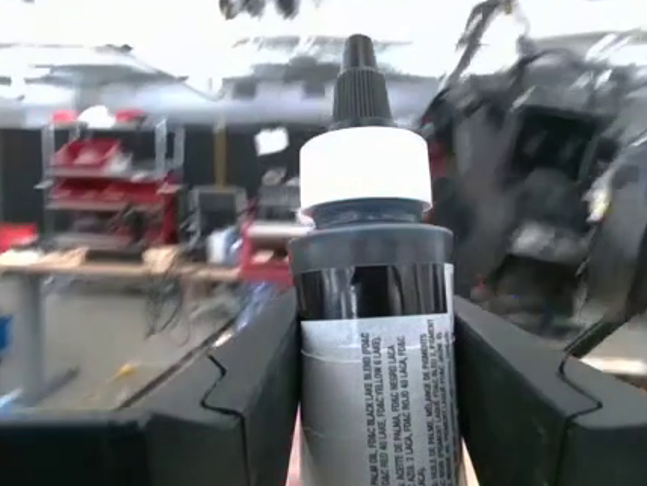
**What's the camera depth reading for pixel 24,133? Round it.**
4.6 m

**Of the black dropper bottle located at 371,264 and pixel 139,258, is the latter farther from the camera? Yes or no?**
yes

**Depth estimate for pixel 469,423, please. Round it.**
0.1 m

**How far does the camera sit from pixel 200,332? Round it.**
3.2 m

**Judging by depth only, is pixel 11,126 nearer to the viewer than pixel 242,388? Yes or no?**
no

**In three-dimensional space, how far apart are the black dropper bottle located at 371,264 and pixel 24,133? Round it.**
5.4 m

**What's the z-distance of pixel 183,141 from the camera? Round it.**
4.6 m

